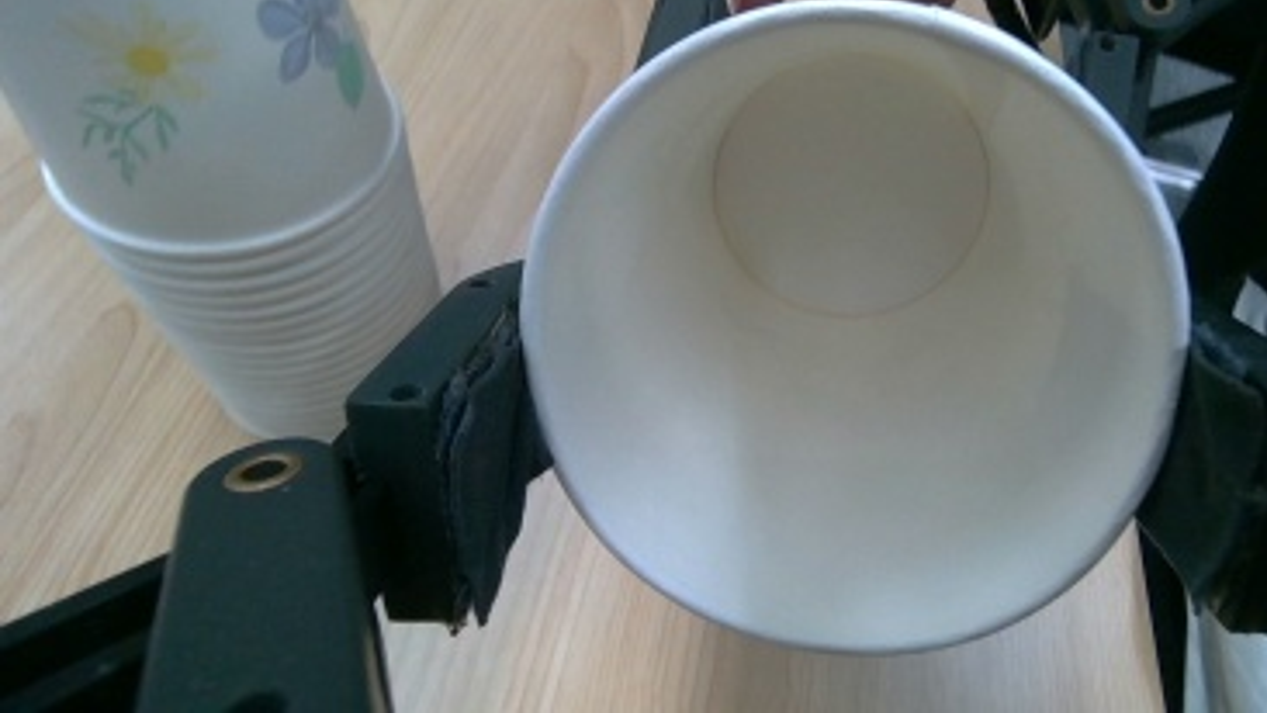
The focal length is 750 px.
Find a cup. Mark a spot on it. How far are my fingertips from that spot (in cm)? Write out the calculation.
Where the fingertips would meet: at (798, 348), depth ≈ 11.4 cm
Cup: at (849, 334), depth ≈ 14.5 cm
Forward = object depth - fingertip depth = 14.5 - 11.4 = 3.1 cm
Right of the fingertips ≈ 1.3 cm
Down from the fingertips ≈ -0.1 cm
Straight-line distance = sqrt(forward^2 + right^2 + down^2) = sqrt(3.1^2 + 1.3^2 + (-0.1)^2) = 3.4 cm
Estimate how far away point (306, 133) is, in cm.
15.1
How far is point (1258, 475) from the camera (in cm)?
7.2
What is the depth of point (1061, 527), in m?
0.088
